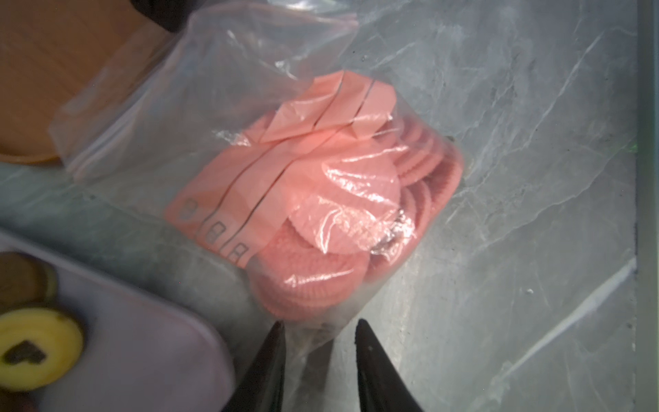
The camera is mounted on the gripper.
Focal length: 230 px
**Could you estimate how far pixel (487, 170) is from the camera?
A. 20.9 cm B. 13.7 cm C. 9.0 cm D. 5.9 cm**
B.

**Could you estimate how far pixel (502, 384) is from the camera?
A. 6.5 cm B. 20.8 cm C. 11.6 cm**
C.

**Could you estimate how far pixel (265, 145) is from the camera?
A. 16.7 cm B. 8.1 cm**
B.

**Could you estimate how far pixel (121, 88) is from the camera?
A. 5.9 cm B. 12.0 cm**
B.

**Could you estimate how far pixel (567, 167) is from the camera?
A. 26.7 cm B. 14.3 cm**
B.

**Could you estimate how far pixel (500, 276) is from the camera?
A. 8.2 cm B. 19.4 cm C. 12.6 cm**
C.

